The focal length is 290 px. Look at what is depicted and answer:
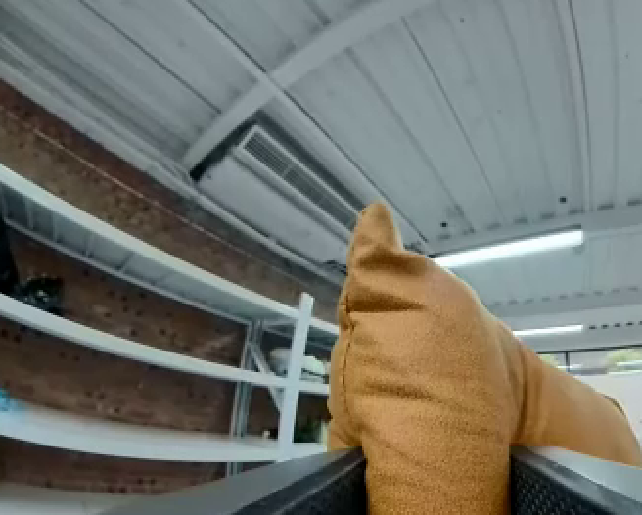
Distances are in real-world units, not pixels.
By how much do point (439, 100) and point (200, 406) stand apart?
7.383 ft

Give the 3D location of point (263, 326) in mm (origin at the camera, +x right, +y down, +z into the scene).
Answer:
(-430, 485, 2198)

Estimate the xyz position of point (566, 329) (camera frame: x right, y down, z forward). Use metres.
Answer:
(2.963, 0.841, 2.719)

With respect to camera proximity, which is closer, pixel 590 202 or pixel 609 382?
pixel 590 202

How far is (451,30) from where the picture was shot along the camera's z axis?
1067 millimetres

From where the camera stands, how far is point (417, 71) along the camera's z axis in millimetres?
1297

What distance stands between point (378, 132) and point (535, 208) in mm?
1244

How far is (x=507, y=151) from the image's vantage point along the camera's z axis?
1.484 metres

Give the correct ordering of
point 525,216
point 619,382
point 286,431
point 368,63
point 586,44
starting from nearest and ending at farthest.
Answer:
1. point 586,44
2. point 368,63
3. point 286,431
4. point 525,216
5. point 619,382

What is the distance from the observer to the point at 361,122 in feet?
5.473

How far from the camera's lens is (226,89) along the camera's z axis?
167.6 cm

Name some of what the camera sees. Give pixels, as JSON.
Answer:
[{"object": "orange fabric", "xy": [437, 472]}]

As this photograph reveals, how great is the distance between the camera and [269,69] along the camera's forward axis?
151.2 centimetres

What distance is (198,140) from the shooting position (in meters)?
1.862

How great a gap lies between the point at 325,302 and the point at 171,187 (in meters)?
1.556

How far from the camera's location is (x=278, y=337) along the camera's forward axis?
7.551 feet

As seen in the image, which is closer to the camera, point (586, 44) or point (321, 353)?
point (586, 44)

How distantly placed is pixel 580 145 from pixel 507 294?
7.456ft
